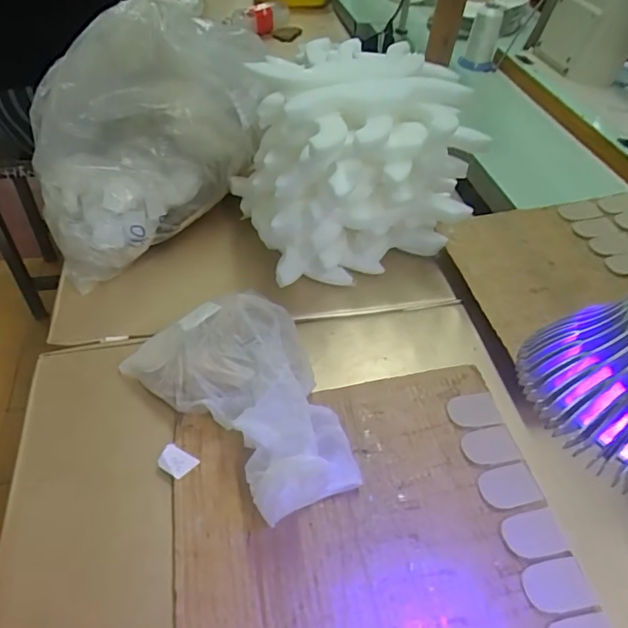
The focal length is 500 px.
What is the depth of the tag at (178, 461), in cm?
40.0
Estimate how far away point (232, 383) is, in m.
0.389
